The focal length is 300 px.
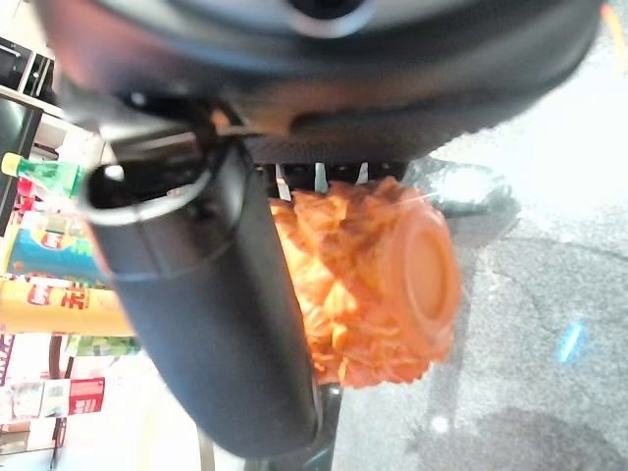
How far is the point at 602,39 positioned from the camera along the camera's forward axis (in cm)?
13.4

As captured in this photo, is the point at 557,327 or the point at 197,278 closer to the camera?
the point at 197,278

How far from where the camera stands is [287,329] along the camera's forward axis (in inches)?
2.58

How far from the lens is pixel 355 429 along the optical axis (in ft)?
0.648

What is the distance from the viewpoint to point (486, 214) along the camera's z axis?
161mm

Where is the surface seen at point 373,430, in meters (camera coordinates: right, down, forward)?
(0.039, 0.117, 0.188)

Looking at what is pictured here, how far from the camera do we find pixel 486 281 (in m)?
0.154

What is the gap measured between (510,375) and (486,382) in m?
0.012

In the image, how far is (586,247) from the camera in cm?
12.6

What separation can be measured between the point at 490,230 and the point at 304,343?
13.0cm

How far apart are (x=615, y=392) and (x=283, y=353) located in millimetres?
133

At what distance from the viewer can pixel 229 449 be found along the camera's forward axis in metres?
0.078

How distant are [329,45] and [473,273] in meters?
0.152

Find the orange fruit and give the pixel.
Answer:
(374,286)

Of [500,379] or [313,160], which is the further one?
[500,379]

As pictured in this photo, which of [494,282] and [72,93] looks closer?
[72,93]

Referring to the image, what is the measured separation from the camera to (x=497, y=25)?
0.039 meters

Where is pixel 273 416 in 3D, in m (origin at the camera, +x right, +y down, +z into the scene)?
(-0.010, 0.042, 0.073)
